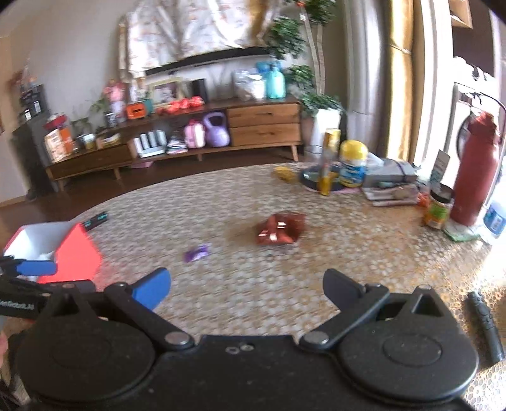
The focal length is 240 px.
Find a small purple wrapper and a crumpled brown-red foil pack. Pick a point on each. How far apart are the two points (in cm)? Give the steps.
Small purple wrapper: at (197, 253), depth ≈ 43.1 cm
Crumpled brown-red foil pack: at (280, 228), depth ≈ 41.4 cm
Difference across the image ≈ 15.9 cm
Depth difference = 43.1 − 41.4 = 1.7 cm
Distance = √(difference across the image² + depth difference²) = √(15.9² + 1.7²) = 16.0 cm
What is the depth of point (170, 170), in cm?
190.3
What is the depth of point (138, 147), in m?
1.82
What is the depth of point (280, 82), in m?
1.51
